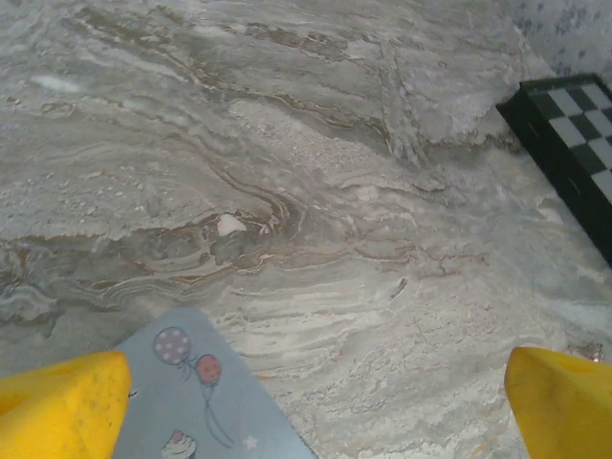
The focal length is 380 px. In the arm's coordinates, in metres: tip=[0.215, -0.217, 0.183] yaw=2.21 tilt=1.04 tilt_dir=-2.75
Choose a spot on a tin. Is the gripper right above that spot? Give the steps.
Tin: pixel (196, 402)
Where the gripper would land: (232, 403)
Error right in the picture ≈ -0.016 m
Error up in the picture ≈ 0.001 m
Picture right, in the arm's axes = (cos(yaw), sin(yaw)) = (cos(2.21), sin(2.21)) = (-0.597, 0.803)
Picture up, in the arm's axes = (-sin(yaw), cos(yaw)) = (-0.803, -0.597)
Move = error right × picture right + error up × picture up = -0.016 × (-0.597, 0.803) + 0.001 × (-0.803, -0.597) = (0.009, -0.013) m
New position = tip + move = (0.215, -0.217) + (0.009, -0.013) = (0.224, -0.230) m
Length of the move = √(0.009² + (-0.013)²) = 0.016 m
Lined up (within 0.02 m)? 0.016 < 0.02, so yes
